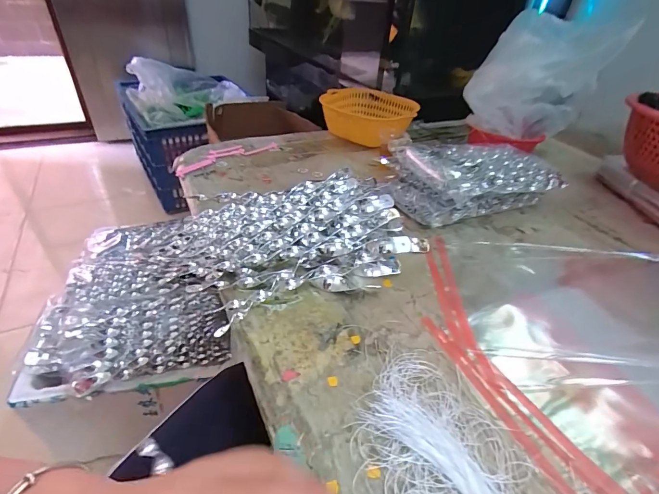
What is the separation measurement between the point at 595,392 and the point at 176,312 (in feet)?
2.547

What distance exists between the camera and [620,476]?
32.8cm

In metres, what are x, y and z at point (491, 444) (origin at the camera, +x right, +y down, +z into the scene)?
(0.156, 0.190, 0.343)

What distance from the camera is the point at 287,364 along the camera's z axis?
1.308 feet

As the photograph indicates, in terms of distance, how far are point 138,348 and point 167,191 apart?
1100 mm

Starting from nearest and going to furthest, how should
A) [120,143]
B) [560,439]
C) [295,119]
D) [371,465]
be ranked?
[371,465] → [560,439] → [295,119] → [120,143]

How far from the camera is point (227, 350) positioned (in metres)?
0.820

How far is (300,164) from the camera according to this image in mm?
809

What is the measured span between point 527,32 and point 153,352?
1135mm

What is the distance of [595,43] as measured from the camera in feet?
2.445

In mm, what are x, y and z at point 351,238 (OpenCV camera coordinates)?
(33, -13, 535)

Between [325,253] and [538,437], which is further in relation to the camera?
[325,253]

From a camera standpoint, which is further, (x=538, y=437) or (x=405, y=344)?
(x=405, y=344)

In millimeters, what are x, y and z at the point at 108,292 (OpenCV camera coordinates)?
(-497, 102, 804)

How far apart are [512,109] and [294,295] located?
726 mm

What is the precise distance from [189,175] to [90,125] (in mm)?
1999

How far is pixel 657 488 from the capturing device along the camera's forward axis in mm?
323

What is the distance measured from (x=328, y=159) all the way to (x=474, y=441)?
0.649 metres

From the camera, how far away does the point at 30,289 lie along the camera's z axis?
1.324m

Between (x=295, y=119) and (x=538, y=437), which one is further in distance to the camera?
(x=295, y=119)

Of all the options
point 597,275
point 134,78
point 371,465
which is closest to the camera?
point 371,465

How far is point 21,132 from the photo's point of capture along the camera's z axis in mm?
2210

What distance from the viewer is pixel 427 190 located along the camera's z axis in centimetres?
66.2
